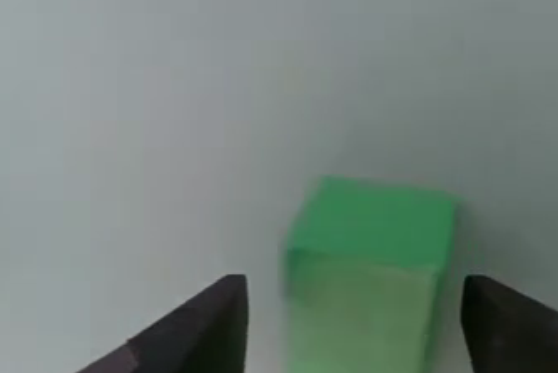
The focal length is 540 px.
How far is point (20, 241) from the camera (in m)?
0.152
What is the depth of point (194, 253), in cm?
13.5
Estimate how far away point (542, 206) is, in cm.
10.9
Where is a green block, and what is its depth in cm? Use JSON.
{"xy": [370, 241], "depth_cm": 10.1}
